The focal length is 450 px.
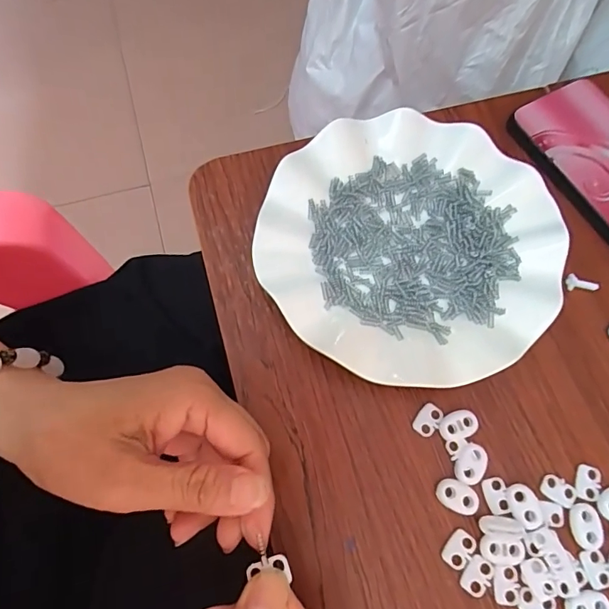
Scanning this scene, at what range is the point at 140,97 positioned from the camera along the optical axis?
4.973 ft

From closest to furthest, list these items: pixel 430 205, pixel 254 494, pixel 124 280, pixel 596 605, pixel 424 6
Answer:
pixel 254 494
pixel 596 605
pixel 430 205
pixel 124 280
pixel 424 6

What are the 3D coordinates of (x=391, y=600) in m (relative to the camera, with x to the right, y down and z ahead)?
(0.045, 0.153, 0.234)

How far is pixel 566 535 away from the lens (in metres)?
0.245

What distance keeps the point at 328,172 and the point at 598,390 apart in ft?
0.715

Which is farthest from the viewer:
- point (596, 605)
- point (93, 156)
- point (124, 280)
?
point (93, 156)

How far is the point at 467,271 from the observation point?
289 mm

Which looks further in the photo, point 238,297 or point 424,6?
point 424,6

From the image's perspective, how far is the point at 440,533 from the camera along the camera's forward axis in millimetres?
245

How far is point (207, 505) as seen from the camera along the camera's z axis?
0.621ft

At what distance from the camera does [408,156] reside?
31.4 cm

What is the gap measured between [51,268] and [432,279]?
0.974 ft

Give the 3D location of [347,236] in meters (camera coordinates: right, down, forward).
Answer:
(0.028, -0.045, 0.298)

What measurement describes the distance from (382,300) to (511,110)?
191 millimetres

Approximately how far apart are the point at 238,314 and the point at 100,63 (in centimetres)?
149.0

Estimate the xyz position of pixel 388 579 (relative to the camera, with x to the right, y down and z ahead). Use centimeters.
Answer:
(4.4, 14.5, 23.8)

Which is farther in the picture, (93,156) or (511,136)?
(93,156)

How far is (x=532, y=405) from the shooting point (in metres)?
0.272

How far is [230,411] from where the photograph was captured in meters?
0.212

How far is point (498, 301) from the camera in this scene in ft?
0.914

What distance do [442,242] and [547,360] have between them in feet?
0.323

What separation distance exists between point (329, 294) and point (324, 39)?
56.2cm

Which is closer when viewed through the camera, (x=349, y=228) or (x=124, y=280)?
(x=349, y=228)
